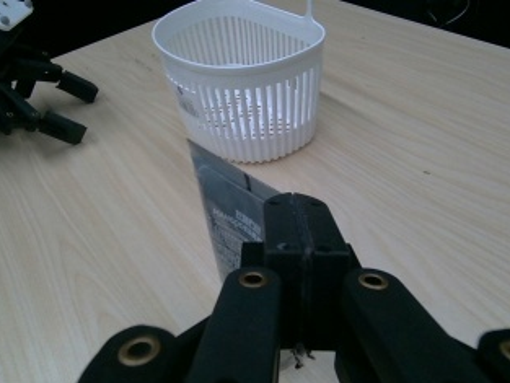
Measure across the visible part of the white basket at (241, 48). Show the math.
Physical size ≈ 12.4 cm
Edges: (170, 81), (318, 81)
Apparent size = 318 - 170 = 148 px
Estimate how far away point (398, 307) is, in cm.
6.4
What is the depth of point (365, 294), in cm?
6.8
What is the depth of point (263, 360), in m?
0.053
